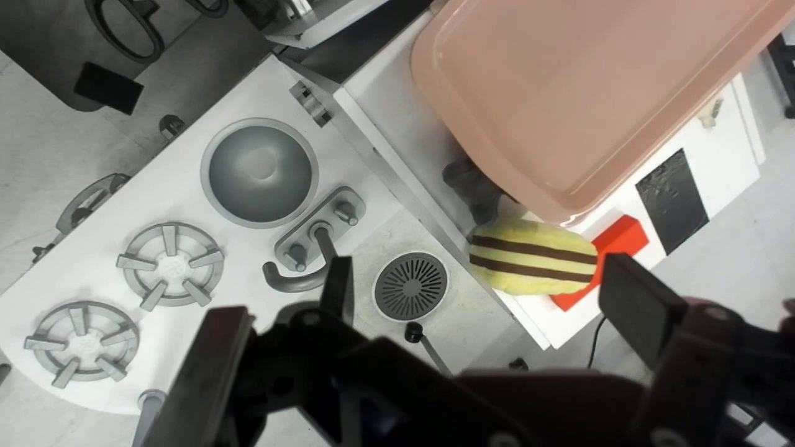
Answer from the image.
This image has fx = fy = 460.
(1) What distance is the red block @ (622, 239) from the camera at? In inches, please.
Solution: 14.6 inches
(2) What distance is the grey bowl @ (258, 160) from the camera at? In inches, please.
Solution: 26.1 inches
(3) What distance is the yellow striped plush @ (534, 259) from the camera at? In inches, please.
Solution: 11.6 inches
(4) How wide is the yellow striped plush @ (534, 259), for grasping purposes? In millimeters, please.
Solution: 49 millimeters
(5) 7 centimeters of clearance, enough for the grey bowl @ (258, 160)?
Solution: no
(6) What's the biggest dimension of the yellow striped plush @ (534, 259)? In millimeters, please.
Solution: 87 millimeters
